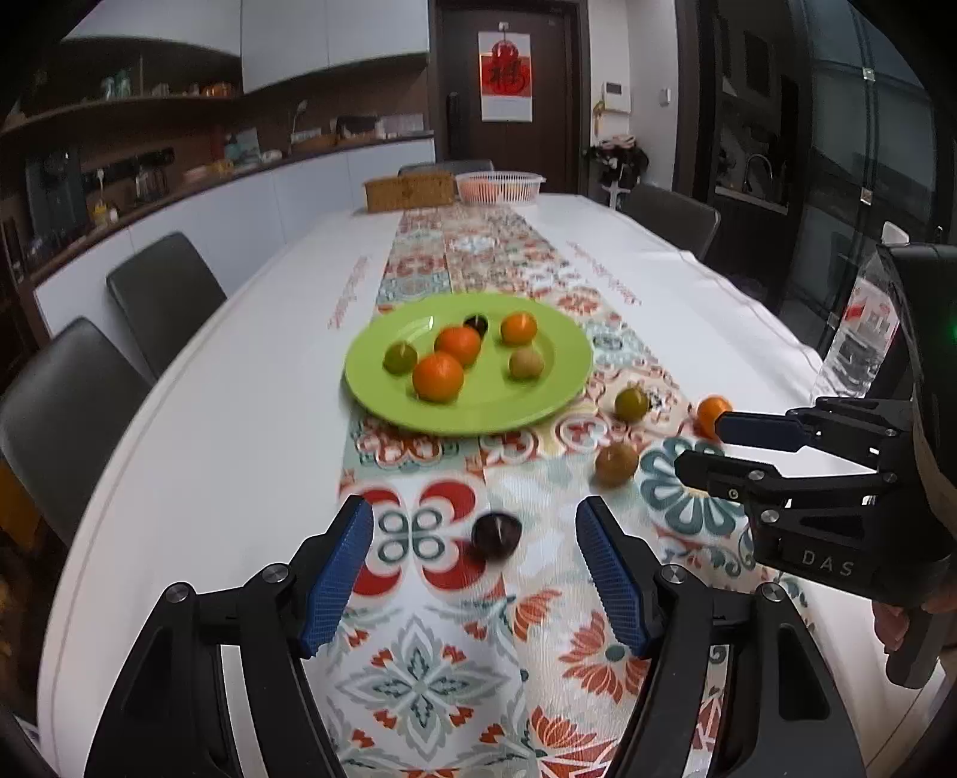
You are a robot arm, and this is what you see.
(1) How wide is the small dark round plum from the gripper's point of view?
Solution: 2.6 centimetres.
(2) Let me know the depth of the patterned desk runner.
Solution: 14.6 centimetres.
